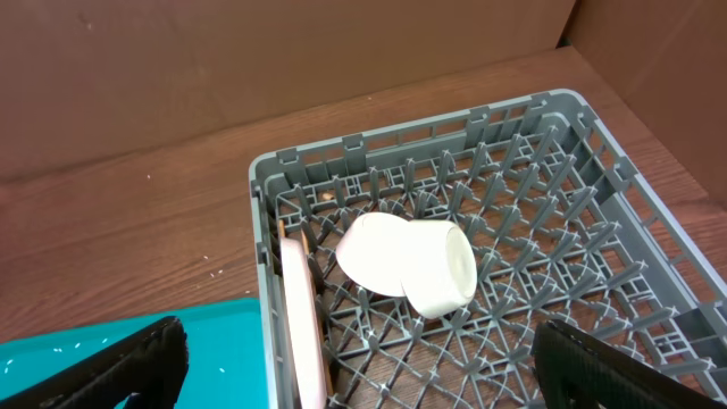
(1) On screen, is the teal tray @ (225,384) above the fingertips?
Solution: no
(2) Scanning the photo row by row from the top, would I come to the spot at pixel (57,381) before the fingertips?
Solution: no
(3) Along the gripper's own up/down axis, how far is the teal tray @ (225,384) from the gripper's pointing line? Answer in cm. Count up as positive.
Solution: -32.7
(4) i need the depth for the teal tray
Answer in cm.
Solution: 46.0
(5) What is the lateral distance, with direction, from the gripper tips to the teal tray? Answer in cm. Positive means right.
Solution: -17.1
